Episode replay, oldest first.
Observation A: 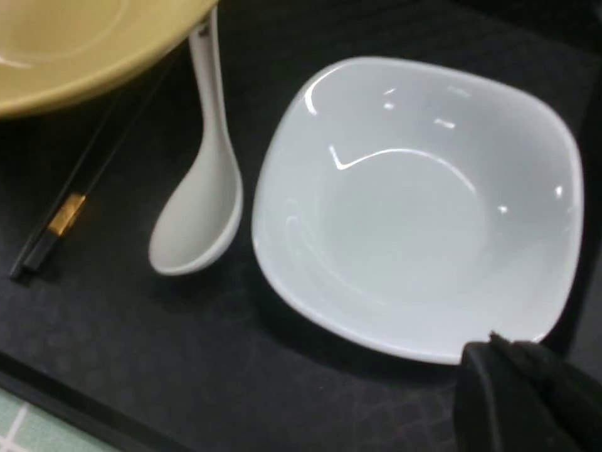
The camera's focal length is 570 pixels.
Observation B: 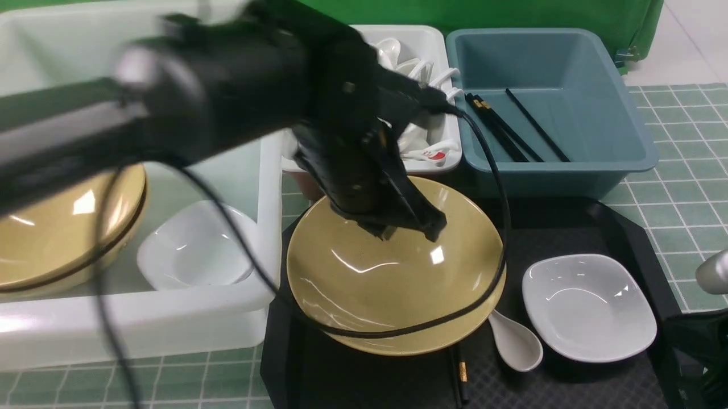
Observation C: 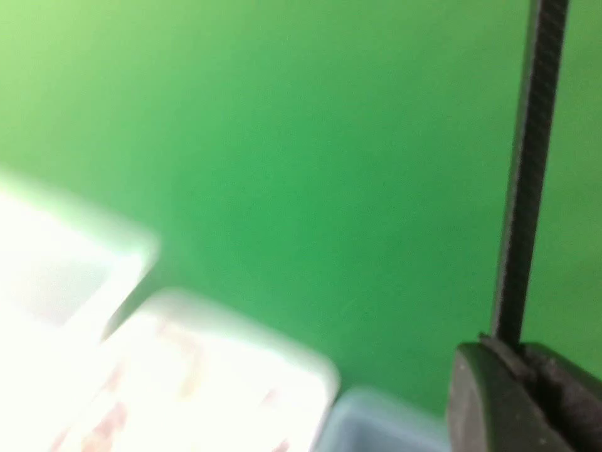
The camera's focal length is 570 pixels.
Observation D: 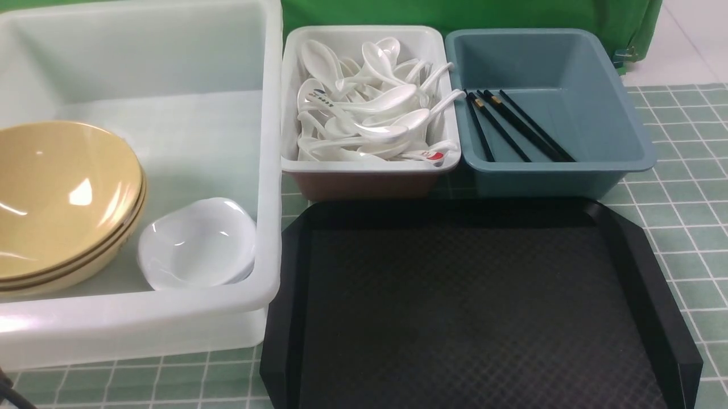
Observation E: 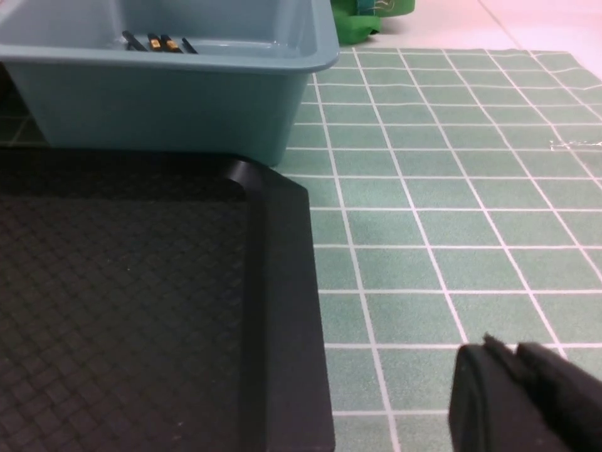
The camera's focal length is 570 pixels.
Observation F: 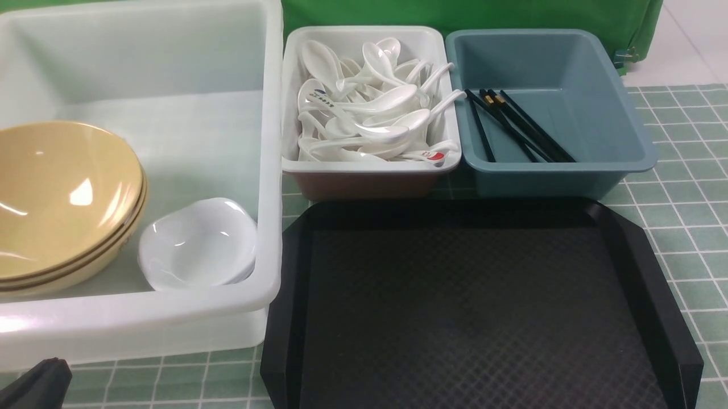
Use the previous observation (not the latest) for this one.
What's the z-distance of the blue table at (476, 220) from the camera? About 38.3 centimetres.
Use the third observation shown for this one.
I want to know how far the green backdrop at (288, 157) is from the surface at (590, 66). About 24.0 centimetres.
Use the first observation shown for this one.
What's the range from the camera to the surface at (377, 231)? About 25.8 centimetres.
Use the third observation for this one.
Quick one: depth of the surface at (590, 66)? About 38.3 centimetres.
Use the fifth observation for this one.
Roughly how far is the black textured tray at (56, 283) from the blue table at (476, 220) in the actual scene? About 26.4 centimetres.
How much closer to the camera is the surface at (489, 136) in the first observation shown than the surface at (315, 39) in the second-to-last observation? 12.0 centimetres.
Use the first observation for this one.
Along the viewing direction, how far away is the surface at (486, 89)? About 25.9 centimetres.
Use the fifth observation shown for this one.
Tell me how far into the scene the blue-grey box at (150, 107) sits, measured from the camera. About 37.4 centimetres.
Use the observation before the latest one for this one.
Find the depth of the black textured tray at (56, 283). About 31.3 centimetres.
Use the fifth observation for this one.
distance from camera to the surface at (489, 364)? About 9.9 centimetres.
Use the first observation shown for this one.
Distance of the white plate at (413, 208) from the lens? About 26.3 centimetres.
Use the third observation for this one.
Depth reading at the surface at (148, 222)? About 60.6 centimetres.
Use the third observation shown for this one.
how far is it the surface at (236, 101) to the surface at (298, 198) About 10.3 centimetres.
